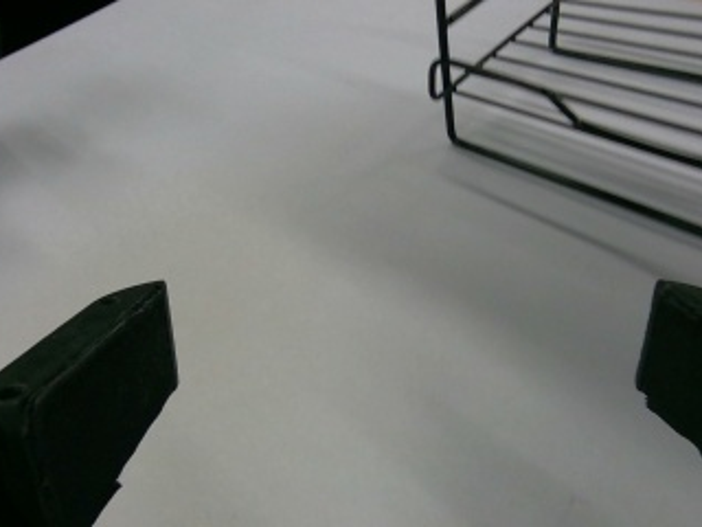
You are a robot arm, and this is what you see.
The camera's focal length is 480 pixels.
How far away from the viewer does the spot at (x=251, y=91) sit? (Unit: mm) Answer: Depth: 341mm.
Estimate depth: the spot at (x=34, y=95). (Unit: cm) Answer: Estimated at 41.4cm.
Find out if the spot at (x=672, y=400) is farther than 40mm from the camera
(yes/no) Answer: yes
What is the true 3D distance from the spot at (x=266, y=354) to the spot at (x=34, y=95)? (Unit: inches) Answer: That's roughly 14.6in.
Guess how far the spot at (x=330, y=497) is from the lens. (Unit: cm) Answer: 15.6cm, roughly.
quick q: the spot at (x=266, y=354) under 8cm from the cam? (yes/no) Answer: no
